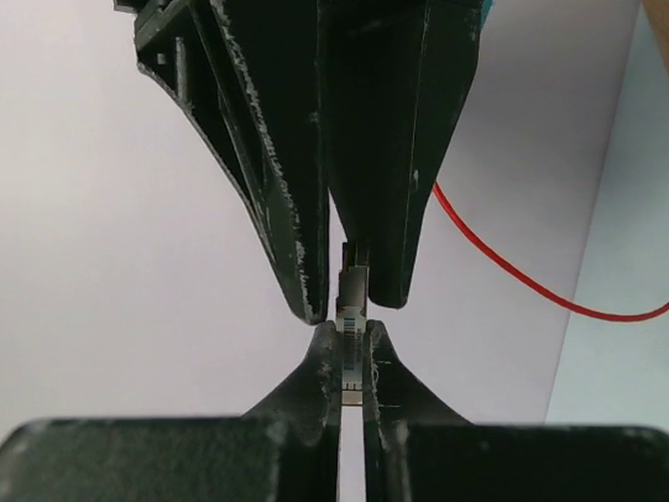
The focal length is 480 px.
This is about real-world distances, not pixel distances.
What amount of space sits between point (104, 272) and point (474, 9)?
0.70 m

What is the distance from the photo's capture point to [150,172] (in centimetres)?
69.9

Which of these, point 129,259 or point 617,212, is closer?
point 617,212

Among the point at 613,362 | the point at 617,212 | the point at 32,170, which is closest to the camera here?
the point at 613,362

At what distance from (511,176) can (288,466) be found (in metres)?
0.70

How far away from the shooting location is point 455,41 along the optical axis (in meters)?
0.13

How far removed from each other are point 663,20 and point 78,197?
790 mm

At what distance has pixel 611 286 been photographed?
0.59 meters

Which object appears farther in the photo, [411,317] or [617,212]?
[411,317]

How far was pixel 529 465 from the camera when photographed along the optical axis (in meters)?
0.03

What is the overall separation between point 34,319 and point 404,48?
782 mm

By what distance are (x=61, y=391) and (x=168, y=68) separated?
751mm

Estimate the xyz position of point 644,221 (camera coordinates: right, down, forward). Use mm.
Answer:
(362, -34, 541)

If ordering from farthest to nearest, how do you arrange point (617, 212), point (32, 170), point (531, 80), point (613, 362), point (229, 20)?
1. point (32, 170)
2. point (531, 80)
3. point (617, 212)
4. point (613, 362)
5. point (229, 20)

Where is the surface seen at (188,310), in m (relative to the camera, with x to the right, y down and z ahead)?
(-0.215, 0.089, 0.722)

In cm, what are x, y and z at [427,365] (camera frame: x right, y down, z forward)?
(14.1, 17.4, 71.9)

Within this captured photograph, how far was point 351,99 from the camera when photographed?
0.15 metres

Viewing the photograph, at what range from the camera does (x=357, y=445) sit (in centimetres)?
8.1

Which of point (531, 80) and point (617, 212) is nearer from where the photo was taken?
point (617, 212)

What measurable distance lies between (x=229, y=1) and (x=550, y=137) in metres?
0.66

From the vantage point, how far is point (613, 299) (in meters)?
0.58

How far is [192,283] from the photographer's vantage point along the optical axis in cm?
71.7

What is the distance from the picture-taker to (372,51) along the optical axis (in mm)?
142
